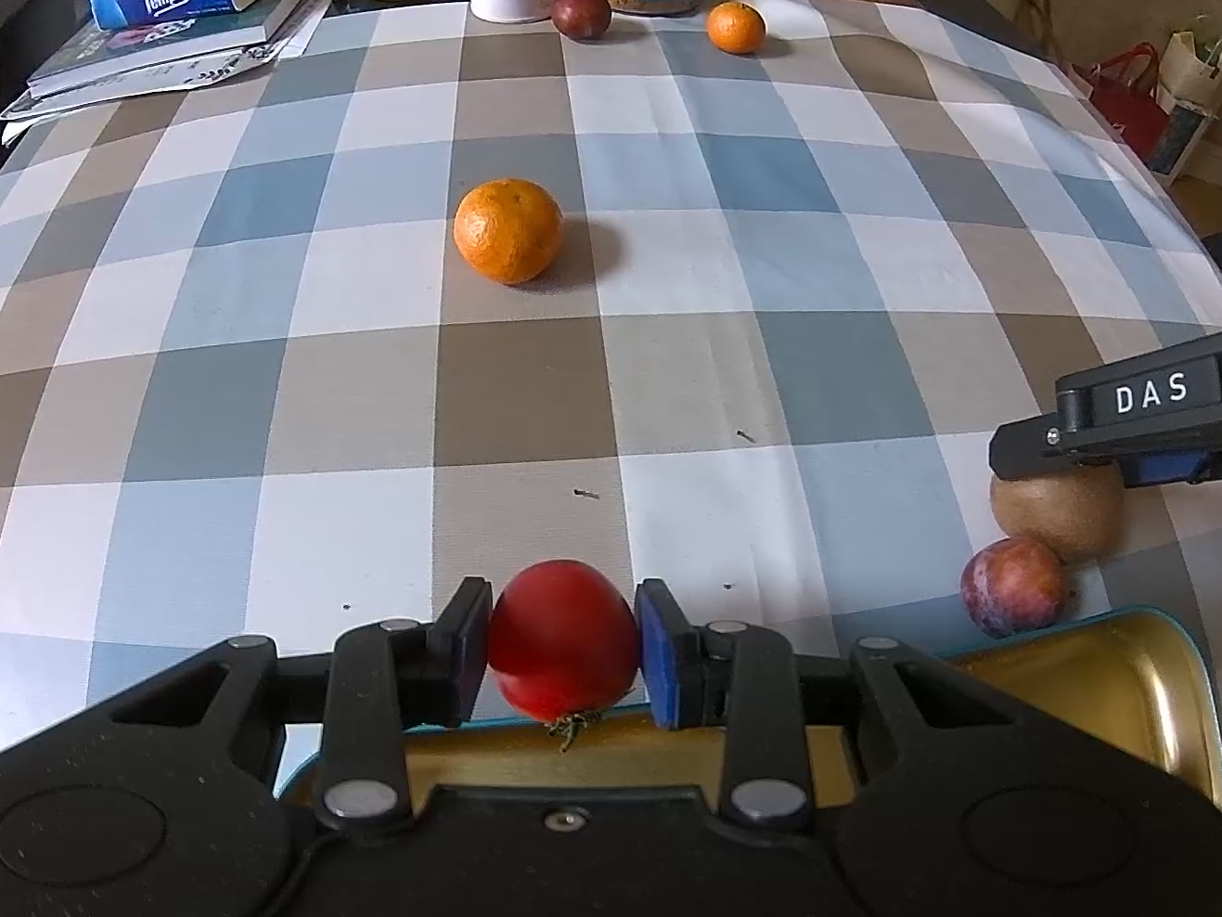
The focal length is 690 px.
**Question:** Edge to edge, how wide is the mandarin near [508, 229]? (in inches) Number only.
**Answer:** 1.7

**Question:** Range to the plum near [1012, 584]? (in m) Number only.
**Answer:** 0.184

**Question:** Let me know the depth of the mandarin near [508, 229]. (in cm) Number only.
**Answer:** 25.5

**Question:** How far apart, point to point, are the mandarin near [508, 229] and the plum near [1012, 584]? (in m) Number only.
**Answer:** 0.218

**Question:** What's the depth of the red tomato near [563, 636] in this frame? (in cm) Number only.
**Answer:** 13.6

